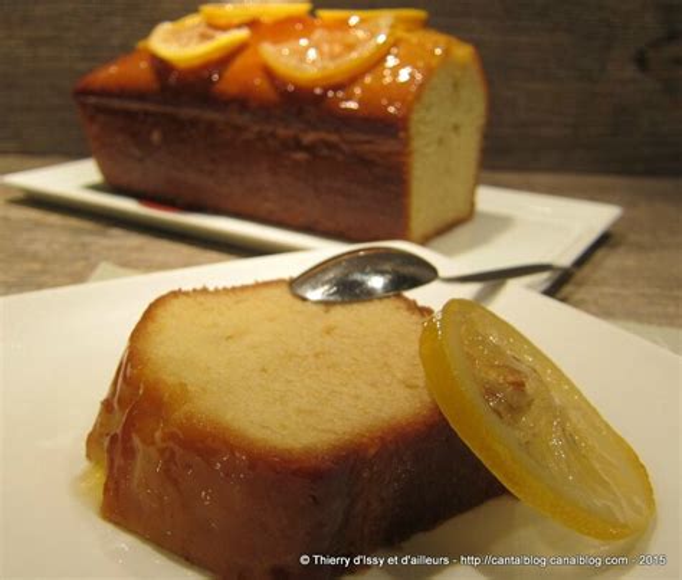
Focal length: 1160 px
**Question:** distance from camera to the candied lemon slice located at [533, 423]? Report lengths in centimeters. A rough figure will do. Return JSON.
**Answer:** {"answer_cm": 24}

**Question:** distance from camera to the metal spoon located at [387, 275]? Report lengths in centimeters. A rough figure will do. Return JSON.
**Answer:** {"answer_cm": 32}

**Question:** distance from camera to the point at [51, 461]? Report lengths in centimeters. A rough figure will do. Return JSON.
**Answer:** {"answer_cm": 26}

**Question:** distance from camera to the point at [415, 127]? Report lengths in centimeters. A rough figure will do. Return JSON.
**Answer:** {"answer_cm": 40}

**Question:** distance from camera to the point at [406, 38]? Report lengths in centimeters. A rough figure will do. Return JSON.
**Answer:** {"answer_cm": 42}

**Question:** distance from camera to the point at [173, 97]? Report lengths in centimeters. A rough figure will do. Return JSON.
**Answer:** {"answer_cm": 45}

